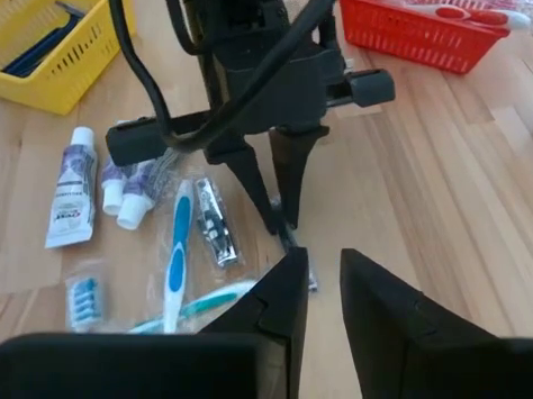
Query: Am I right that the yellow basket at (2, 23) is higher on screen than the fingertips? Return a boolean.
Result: True
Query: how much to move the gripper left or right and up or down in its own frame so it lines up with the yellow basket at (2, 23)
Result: Left by 28.9 centimetres; up by 9.2 centimetres
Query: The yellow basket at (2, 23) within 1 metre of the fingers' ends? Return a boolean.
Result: True
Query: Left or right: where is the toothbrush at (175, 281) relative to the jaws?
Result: Left
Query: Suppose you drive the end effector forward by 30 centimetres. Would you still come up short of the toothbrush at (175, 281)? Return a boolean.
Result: False
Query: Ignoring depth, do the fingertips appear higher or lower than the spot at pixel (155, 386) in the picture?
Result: Higher
